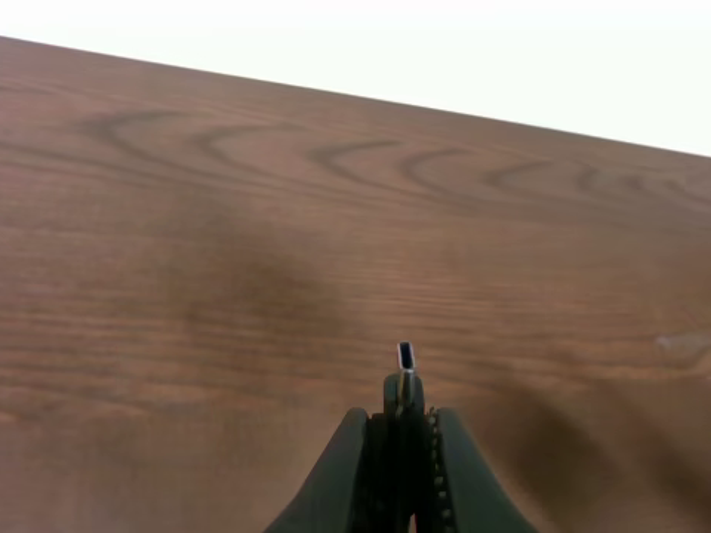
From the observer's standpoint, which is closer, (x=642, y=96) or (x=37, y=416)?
(x=37, y=416)

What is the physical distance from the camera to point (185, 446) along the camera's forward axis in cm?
32.7

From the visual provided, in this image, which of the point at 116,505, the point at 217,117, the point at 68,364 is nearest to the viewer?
the point at 116,505

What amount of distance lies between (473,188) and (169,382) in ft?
1.159

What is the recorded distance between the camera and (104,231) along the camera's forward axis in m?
0.390

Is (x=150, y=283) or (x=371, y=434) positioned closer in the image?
(x=371, y=434)

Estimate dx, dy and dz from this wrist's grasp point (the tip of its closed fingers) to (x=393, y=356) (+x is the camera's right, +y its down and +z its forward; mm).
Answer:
(23, 40, 301)

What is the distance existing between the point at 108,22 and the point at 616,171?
1.969 feet

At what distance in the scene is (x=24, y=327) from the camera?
34.1 centimetres

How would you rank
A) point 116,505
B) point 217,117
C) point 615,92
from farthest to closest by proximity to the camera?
point 615,92
point 217,117
point 116,505

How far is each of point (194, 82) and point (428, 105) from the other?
0.256 m

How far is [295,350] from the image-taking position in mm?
378

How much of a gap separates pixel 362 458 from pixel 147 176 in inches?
16.06

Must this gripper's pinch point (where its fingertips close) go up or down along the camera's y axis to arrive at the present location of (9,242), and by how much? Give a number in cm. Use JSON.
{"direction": "up", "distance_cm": 5.1}

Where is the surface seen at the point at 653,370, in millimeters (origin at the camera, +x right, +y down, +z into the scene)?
(302, 106, 457)

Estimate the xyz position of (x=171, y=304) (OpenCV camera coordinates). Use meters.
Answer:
(-0.136, 0.028, 0.374)

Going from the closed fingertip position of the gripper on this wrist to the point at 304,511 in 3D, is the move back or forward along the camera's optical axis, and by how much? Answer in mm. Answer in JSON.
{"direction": "back", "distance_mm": 36}

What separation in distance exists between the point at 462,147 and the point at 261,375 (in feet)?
1.140

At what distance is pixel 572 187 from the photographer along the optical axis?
56.9 centimetres

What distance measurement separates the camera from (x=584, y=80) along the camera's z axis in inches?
21.75

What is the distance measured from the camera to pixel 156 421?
330mm

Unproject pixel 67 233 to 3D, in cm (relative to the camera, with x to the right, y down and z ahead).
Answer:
(-21.5, -2.5, 38.3)

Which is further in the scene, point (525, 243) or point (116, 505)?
point (525, 243)

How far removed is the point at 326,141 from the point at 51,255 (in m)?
0.260

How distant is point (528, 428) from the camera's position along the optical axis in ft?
1.284

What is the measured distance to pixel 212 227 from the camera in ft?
1.364

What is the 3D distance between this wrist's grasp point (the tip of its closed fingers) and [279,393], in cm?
27.7
